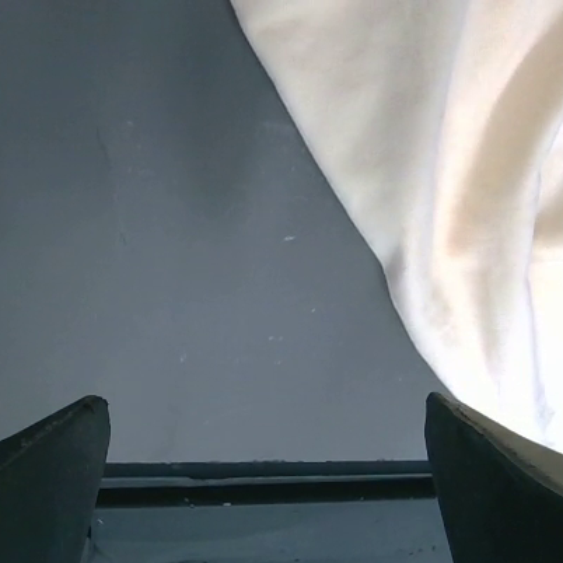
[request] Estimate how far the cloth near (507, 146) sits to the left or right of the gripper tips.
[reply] right 9.0cm
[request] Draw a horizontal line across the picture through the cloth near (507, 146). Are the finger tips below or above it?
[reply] below
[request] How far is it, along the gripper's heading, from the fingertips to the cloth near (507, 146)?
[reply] 10.3cm
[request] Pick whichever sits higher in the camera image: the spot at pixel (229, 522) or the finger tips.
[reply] the finger tips
